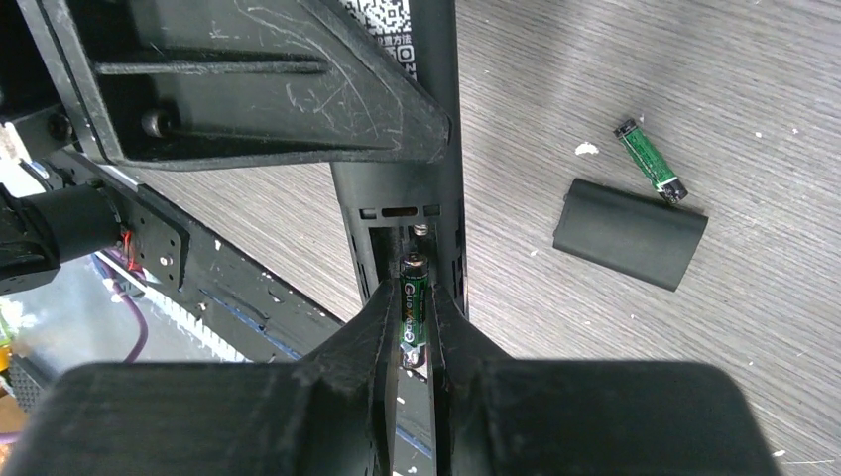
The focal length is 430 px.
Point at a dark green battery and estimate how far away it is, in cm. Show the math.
Pixel: (650, 161)
Edges: (622, 124), (679, 200)
Apparent size = √((679 - 622)² + (200 - 124)²) = 95 px
True size ≈ 4.3 cm
Depth = focal length × true size / apparent size = 430 × 4.3 / 95 = 19.5 cm
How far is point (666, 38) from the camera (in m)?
0.180
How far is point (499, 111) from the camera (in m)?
0.221
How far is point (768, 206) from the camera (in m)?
0.184
